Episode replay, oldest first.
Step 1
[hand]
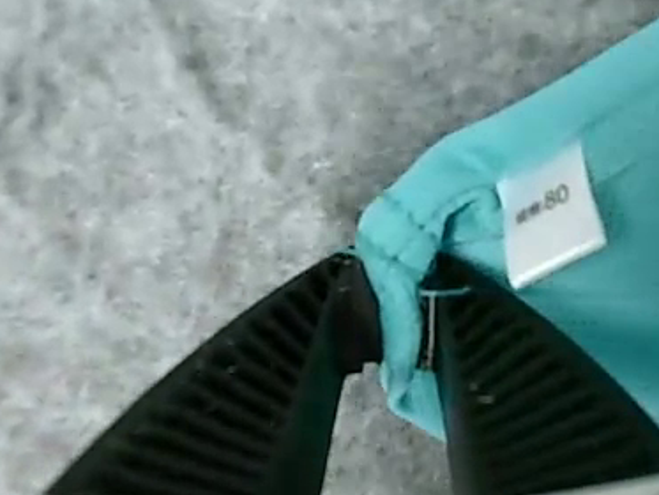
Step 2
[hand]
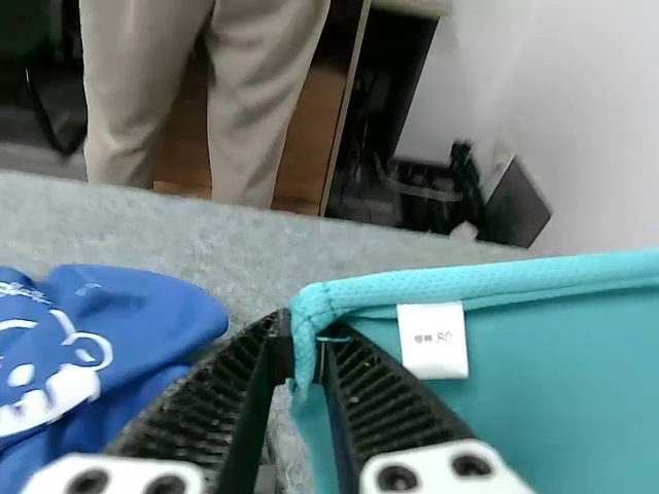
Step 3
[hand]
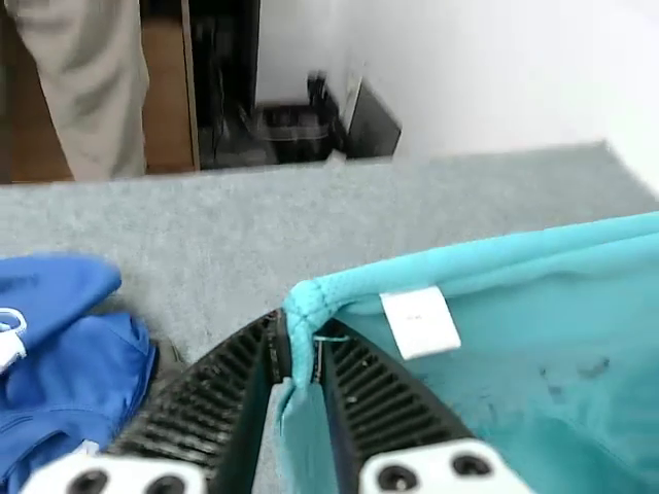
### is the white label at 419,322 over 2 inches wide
no

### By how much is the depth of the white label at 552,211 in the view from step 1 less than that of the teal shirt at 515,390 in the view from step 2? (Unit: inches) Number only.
1.2

